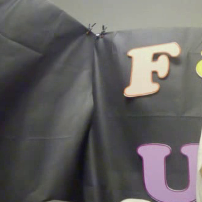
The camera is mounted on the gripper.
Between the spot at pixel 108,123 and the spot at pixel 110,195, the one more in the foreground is the spot at pixel 110,195.
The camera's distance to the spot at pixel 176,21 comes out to 203.5 cm.
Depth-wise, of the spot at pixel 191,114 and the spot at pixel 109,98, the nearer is the spot at pixel 191,114.
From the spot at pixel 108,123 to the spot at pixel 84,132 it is 11.8 cm.
